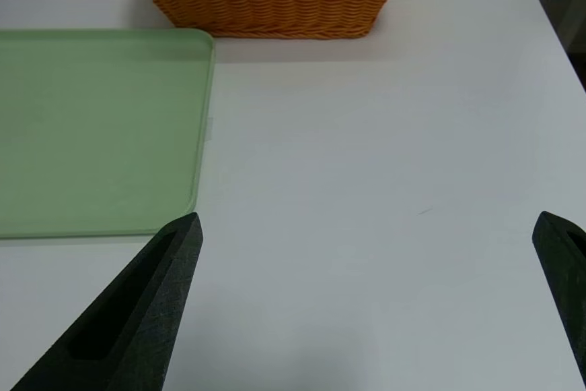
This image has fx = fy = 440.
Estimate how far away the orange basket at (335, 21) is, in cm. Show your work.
True size ≈ 22.5 cm
Edge pixels: (169, 19), (375, 19)
Size in the image = 375 - 169 = 206 px
Distance from the camera = focal length · true size / size in the image = 440 · 22.5 / 206 = 48.1 cm
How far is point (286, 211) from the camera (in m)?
0.376
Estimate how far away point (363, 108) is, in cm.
44.3
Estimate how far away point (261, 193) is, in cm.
38.6
